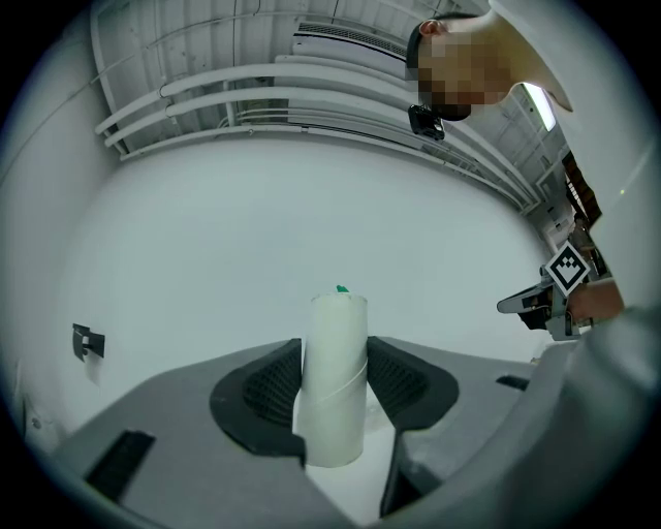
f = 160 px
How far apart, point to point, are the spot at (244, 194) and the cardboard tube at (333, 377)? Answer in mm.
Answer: 810 millimeters
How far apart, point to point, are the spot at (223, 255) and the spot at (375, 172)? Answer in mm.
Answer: 996 millimeters
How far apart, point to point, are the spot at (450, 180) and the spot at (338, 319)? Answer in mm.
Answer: 1832 millimeters
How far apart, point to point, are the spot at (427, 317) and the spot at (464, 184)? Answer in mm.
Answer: 1691 millimeters
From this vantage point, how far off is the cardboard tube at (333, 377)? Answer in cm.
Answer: 9.3 centimeters
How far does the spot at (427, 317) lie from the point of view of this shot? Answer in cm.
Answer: 53.6 centimeters
